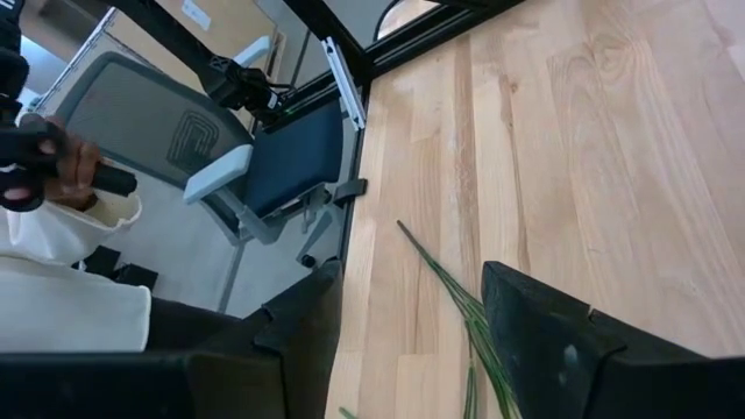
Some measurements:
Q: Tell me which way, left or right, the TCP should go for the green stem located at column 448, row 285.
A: Right
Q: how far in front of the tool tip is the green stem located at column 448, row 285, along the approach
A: Approx. 242 millimetres
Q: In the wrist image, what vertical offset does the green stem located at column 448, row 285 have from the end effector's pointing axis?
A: 152 millimetres down
